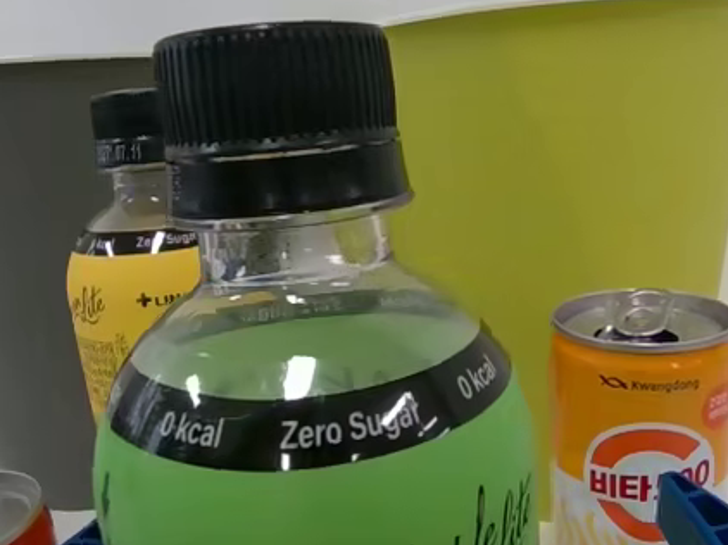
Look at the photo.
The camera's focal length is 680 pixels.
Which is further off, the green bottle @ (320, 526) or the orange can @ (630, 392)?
the orange can
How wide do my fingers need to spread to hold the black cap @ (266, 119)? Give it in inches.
1.1 inches
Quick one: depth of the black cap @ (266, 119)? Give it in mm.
74 millimeters
